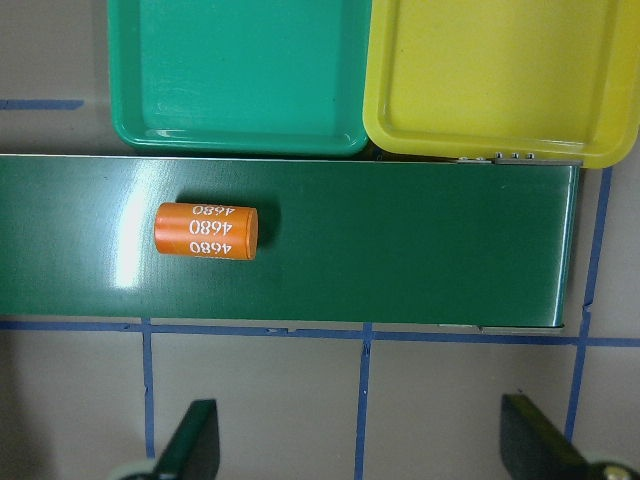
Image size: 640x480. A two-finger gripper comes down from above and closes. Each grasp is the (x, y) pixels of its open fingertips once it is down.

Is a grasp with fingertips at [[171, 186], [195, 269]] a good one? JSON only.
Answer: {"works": true}

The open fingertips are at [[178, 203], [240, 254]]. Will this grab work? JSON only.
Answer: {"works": false, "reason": "too_narrow"}

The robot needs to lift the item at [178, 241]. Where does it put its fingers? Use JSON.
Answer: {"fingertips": [[209, 265], [211, 192]]}

